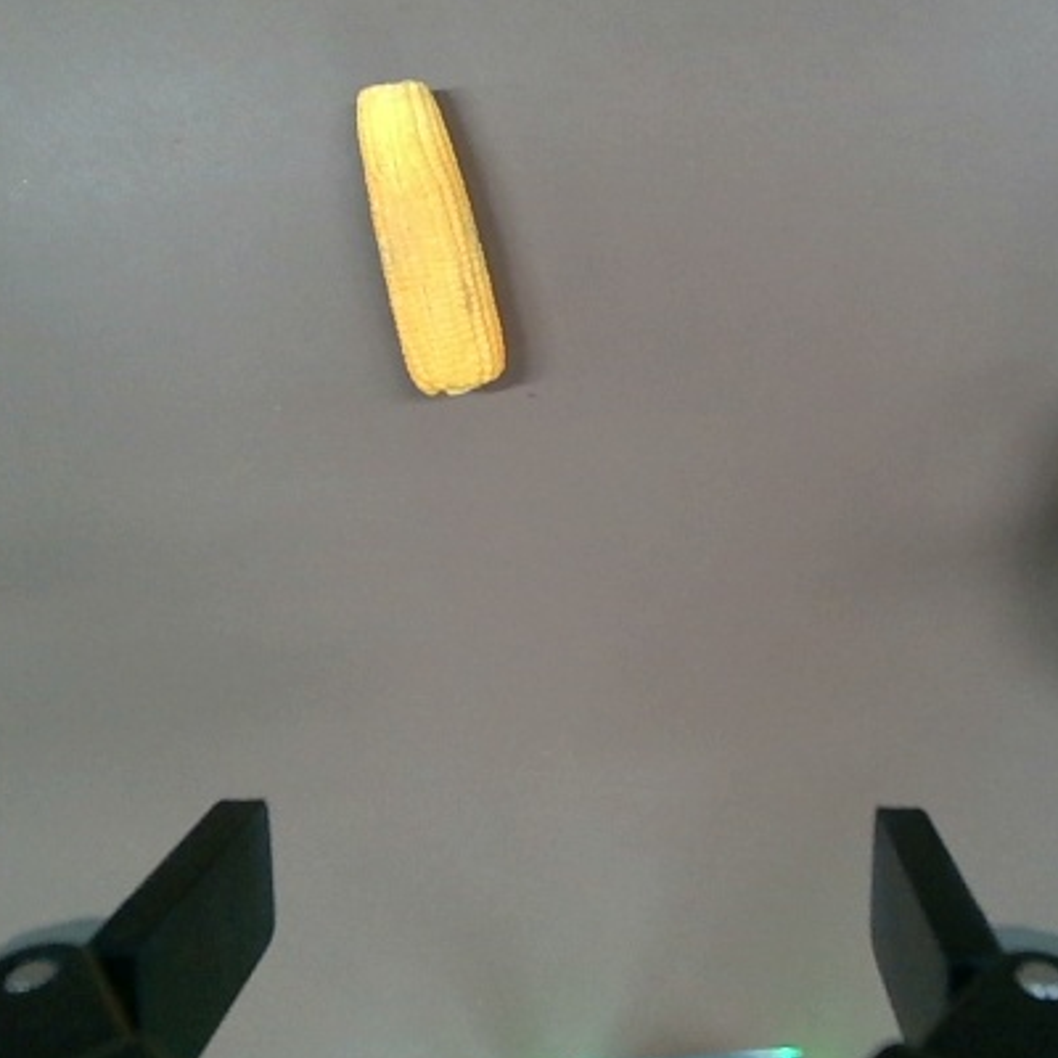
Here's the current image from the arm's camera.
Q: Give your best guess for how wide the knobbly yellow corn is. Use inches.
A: 1.9 inches
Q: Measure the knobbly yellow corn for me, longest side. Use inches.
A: 6.0 inches
